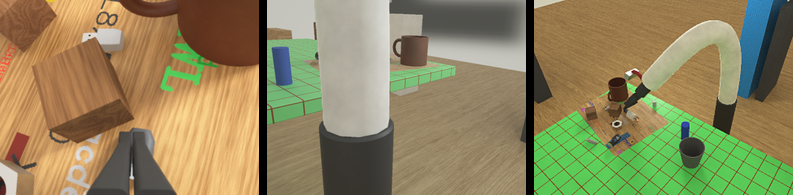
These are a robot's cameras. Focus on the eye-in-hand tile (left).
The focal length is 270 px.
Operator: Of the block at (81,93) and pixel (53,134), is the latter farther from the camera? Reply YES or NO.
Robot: YES.
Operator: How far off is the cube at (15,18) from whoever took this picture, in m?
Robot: 0.199 m.
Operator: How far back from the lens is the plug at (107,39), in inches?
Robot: 7.8 in.
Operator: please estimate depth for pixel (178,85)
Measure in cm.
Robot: 18.8 cm.
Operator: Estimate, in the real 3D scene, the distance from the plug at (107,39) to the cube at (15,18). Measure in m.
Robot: 0.069 m.
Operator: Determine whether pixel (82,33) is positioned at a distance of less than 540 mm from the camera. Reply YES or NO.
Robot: YES.
